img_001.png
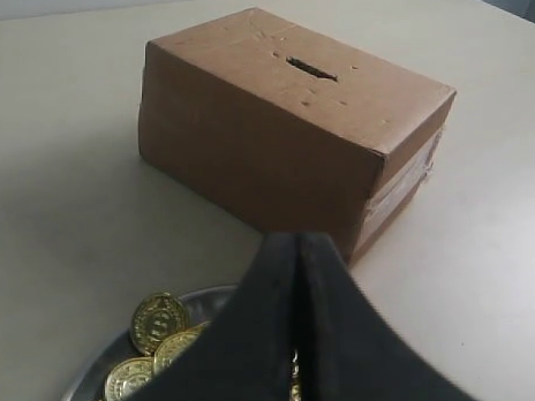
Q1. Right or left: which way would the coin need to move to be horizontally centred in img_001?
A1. Right.

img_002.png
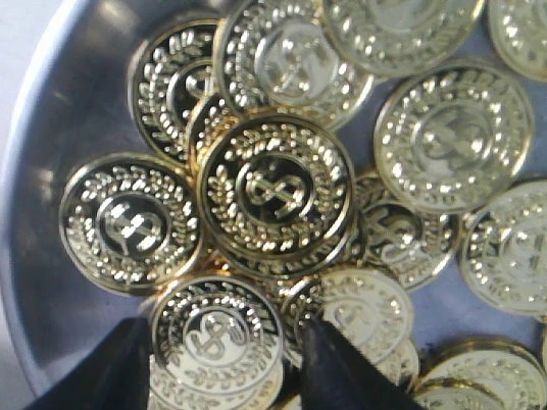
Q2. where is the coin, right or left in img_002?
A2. Right.

